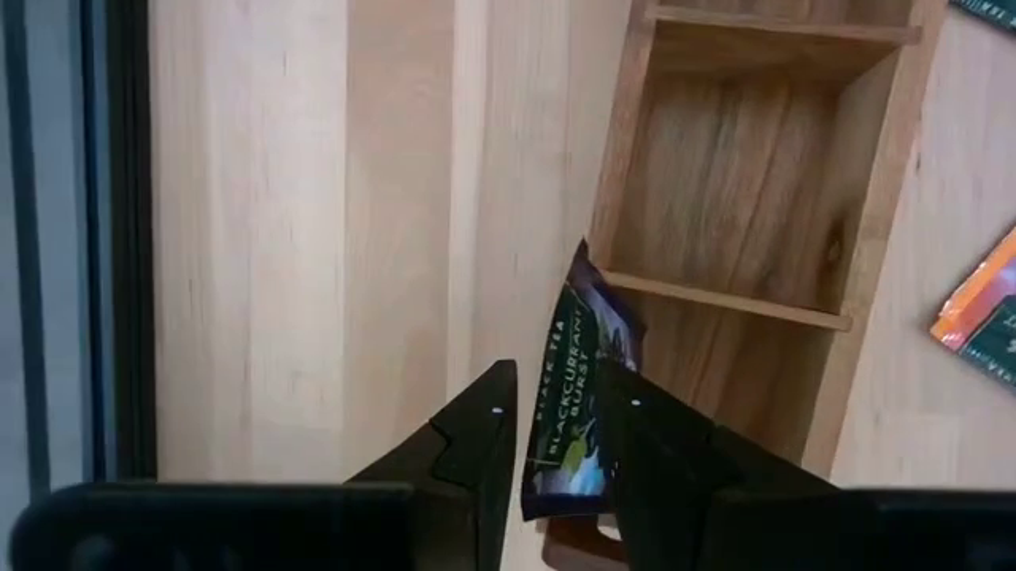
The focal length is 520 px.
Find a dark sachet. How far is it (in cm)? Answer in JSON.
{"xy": [597, 332], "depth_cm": 14.5}
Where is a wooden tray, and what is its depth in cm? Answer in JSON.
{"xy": [770, 92], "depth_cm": 17.6}
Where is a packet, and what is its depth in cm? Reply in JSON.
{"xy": [975, 325], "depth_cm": 17.2}
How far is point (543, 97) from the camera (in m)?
0.20
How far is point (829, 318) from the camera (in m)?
0.14
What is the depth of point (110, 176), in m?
0.22
